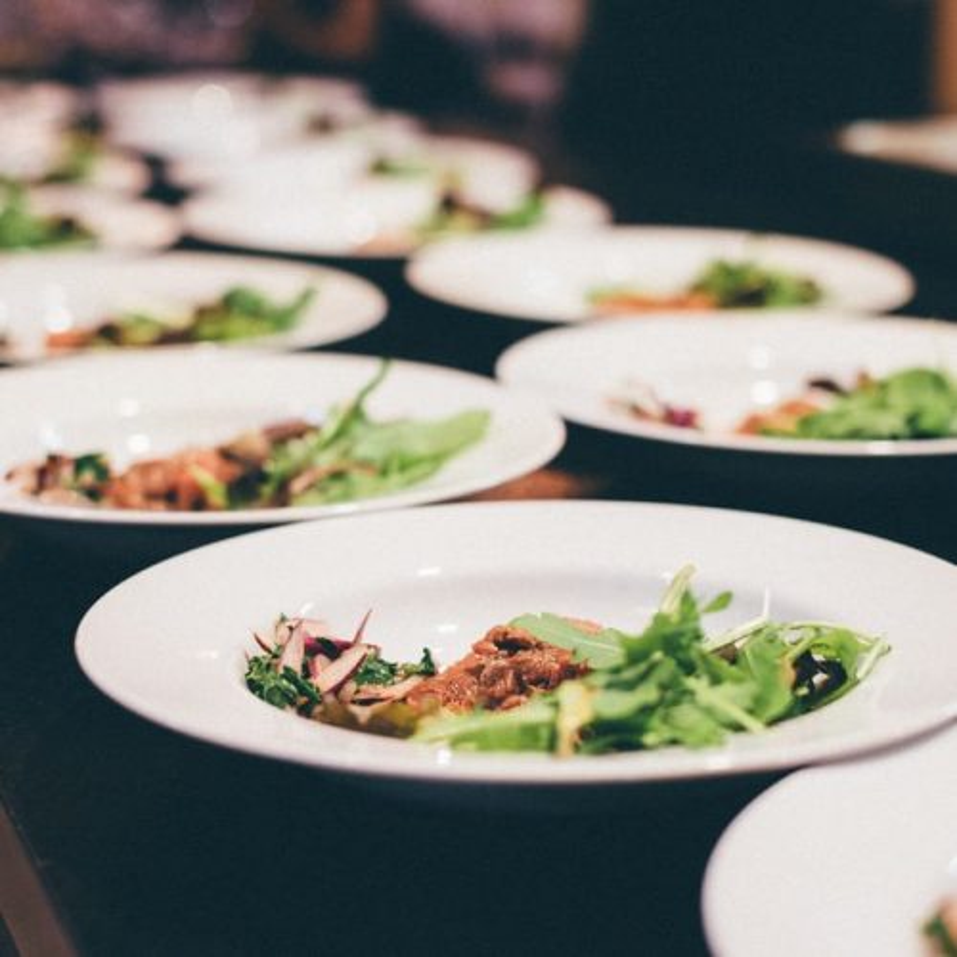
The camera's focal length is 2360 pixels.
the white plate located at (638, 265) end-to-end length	26 centimetres
